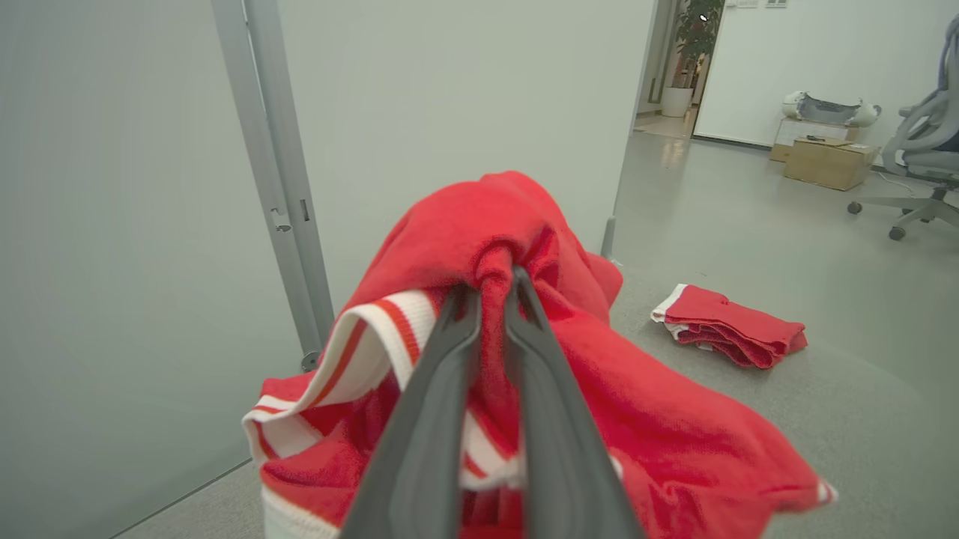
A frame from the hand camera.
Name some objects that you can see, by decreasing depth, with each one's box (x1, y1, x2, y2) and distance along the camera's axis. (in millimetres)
green potted plant: [662, 0, 724, 117]; 3758 mm
cardboard box: [769, 118, 859, 162]; 2993 mm
cardboard box: [784, 138, 880, 191]; 2436 mm
folded red garment: [651, 284, 808, 369]; 468 mm

